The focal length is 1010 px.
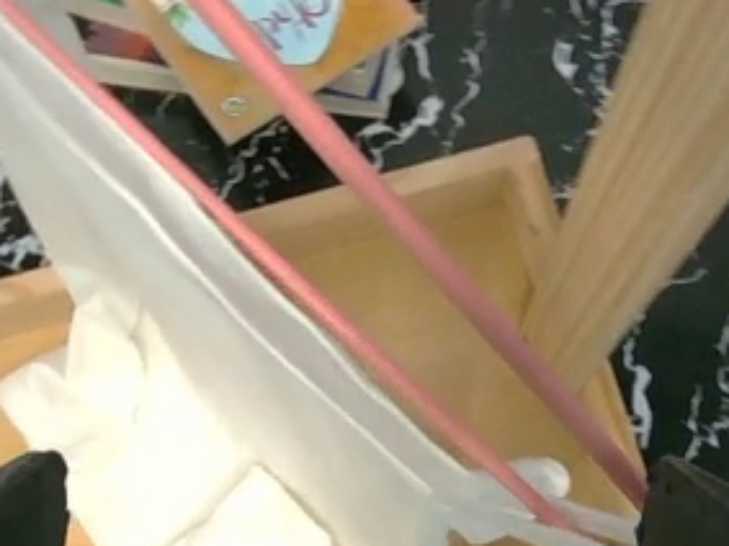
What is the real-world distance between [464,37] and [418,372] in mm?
216

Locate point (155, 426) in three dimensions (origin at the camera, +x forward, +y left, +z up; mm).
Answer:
(546, 114, -84)

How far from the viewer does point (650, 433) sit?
55.2cm

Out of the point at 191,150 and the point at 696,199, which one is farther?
the point at 191,150

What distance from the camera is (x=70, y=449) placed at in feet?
1.785

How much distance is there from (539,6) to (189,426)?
0.335 m

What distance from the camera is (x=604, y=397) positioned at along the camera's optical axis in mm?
506

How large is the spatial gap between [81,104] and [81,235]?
156 millimetres

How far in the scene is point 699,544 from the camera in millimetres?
119

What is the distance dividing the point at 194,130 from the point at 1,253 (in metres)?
0.137

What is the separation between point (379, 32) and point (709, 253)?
226 millimetres

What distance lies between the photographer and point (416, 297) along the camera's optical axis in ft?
1.888

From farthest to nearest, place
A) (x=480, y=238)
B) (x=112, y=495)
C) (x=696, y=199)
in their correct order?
(x=480, y=238) > (x=112, y=495) > (x=696, y=199)

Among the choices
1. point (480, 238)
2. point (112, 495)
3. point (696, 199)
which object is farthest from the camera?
point (480, 238)

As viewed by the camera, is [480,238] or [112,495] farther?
[480,238]

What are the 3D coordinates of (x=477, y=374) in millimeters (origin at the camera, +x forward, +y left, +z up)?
(560, -63, -57)

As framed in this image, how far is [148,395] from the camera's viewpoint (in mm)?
547

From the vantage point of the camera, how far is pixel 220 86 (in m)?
0.562

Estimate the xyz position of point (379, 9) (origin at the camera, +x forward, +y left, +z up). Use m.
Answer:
(0.575, -0.008, 0.147)

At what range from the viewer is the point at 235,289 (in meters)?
0.293

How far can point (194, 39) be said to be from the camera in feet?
1.874

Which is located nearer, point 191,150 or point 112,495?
point 112,495

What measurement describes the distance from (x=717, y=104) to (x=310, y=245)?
359 millimetres
